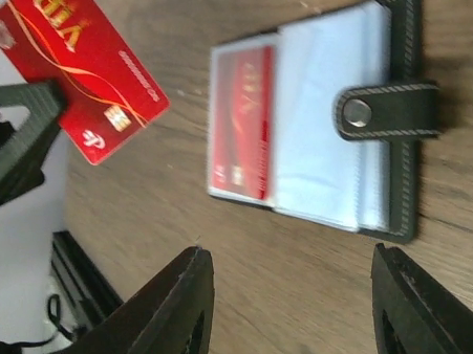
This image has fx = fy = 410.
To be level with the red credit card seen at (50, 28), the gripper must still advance 0.115m.
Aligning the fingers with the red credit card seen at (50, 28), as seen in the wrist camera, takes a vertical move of 0.032m up.
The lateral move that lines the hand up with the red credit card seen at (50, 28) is 0.112m left.
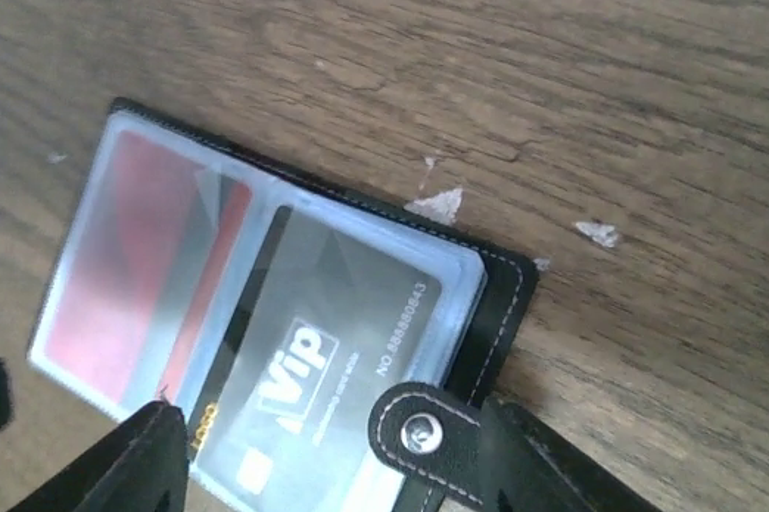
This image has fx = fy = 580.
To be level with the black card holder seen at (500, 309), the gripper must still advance 0.056m.
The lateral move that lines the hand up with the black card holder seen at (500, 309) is 0.044m right.
